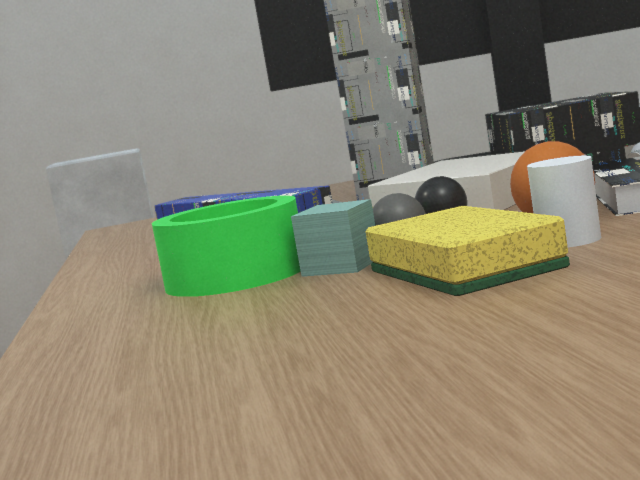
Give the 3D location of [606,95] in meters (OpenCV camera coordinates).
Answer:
(0.273, -0.138, 0.887)

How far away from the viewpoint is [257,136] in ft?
12.617

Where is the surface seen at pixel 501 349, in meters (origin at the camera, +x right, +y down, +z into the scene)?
(0.075, 0.045, 0.385)

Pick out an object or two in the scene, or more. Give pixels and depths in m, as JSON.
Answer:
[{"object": "cube", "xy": [333, 237], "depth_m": 0.597}]

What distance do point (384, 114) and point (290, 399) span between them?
0.543 meters

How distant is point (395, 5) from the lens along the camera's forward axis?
0.854 meters

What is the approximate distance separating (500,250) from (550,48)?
424.2cm

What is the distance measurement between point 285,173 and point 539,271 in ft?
11.268

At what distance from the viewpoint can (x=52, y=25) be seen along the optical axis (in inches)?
135.80

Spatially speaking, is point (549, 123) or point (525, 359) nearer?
point (525, 359)

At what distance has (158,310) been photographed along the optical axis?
0.585 metres

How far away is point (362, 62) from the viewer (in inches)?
34.26

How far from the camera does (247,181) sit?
3.839 m

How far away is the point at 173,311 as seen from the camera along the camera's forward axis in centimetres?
57.4

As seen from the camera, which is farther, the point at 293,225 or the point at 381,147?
the point at 381,147

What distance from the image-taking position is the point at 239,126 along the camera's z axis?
12.491ft

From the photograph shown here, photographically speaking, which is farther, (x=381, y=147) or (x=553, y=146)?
(x=381, y=147)

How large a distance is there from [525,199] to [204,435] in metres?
0.349
